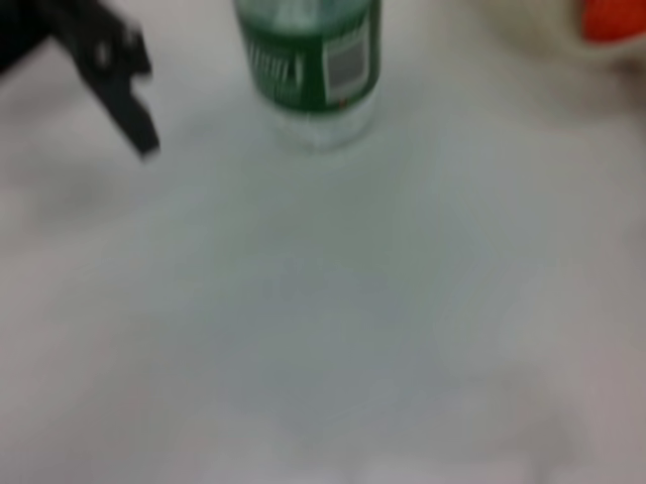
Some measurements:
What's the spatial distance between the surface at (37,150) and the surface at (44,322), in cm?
8.8 centimetres
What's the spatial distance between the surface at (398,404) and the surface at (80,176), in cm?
17.7 centimetres
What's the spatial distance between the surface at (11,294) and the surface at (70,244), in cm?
3.1 centimetres
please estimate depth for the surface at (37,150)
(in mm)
293 millimetres
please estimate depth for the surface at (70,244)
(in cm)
27.0 centimetres
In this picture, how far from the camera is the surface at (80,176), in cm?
28.5 centimetres
